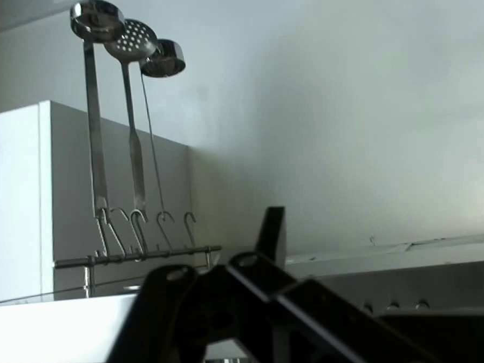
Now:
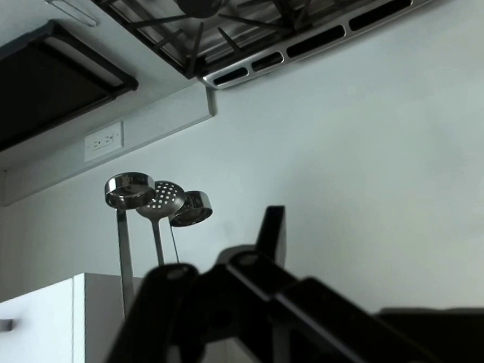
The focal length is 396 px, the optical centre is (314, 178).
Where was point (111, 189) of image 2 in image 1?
[76, 14]
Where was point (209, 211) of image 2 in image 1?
[182, 65]
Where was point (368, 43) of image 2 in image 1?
out of view
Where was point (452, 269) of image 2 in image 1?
[412, 154]
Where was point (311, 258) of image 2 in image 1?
[282, 132]
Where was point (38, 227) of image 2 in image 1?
[5, 68]
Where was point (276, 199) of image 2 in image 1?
[253, 68]
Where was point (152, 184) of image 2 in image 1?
[122, 20]
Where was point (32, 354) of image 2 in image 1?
out of view
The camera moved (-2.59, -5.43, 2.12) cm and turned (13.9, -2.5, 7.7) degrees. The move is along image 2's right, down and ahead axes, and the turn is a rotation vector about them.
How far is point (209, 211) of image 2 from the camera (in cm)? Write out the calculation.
Same point in image 1: (182, 65)
Lens distortion: small
With the camera's turn undone = (182, 65) rotated by (-13.9, 2.5, -7.7) degrees = (198, 181)
Parallax in y = 181 - 211 = -30 px
Pixels from centre = 181 - 178 = 3 px
Depth = (focal length * move down - pixels from centre * move ahead) / parallax = (396 * (-5.43) - 3 * 2.12) / (-30) = (-2150.28 - 6.36) / (-30) = -2156.64 / (-30) = 71.9 cm
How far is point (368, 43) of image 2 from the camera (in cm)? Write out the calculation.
Same point in image 1: out of view, so can't triangulate
Depth: about 90.8 cm
